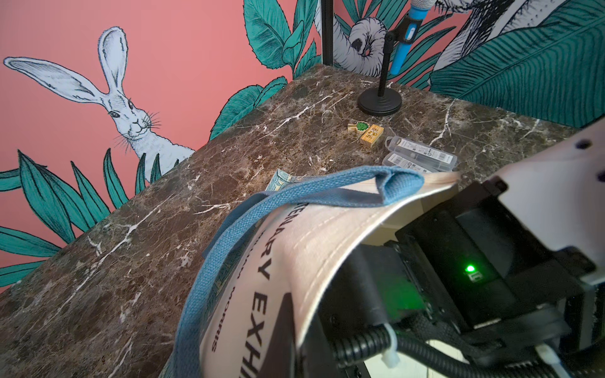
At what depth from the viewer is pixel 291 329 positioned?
7.2 cm

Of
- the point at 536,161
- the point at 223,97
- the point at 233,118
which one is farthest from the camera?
the point at 233,118

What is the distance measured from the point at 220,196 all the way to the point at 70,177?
0.28 metres

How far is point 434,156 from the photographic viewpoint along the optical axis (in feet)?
1.49

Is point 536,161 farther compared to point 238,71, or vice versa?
point 238,71

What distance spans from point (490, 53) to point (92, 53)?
0.89 m

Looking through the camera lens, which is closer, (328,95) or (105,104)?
(105,104)

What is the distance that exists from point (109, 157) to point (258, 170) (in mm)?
312

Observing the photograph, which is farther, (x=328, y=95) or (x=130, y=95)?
(x=328, y=95)

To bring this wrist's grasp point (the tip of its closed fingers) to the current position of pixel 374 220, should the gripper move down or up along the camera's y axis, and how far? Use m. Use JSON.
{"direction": "up", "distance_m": 0.035}

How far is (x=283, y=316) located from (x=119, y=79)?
1.740 ft

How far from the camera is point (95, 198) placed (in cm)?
45.9

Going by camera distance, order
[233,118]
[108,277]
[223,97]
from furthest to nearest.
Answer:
[233,118] > [223,97] > [108,277]

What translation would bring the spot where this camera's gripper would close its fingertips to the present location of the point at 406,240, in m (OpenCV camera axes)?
(0.072, -0.015, 0.044)

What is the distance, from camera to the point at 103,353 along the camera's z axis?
0.32 m

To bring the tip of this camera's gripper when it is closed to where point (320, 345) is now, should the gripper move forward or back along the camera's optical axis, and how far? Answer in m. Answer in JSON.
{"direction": "back", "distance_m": 0.030}

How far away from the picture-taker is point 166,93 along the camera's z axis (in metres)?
0.48

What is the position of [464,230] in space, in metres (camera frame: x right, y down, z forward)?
(0.093, 0.025, 0.117)

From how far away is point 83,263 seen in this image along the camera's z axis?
421mm

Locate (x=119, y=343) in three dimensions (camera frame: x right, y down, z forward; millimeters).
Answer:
(-276, 233, 328)

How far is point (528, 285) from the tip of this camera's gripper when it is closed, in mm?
105

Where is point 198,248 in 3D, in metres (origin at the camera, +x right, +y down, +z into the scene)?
(-0.190, 0.118, 0.406)

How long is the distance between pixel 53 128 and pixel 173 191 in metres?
0.22

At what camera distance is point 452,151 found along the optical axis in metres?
0.47

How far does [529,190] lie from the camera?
0.10m

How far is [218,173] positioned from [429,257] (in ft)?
1.59

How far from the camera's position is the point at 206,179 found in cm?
51.6
